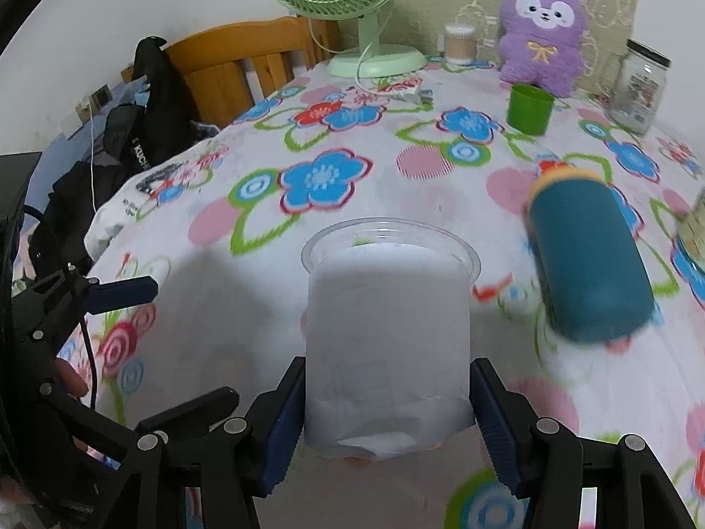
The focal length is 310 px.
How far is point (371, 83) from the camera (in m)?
0.400
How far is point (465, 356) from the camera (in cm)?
10.0
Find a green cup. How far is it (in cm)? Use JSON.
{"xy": [529, 107], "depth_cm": 27.5}
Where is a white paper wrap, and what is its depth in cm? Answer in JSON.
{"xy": [387, 338], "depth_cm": 9.2}
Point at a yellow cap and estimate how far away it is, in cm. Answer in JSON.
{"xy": [565, 175], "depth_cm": 17.3}
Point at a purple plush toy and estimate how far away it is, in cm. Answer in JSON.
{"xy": [540, 32], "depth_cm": 30.7}
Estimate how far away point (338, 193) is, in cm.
25.3
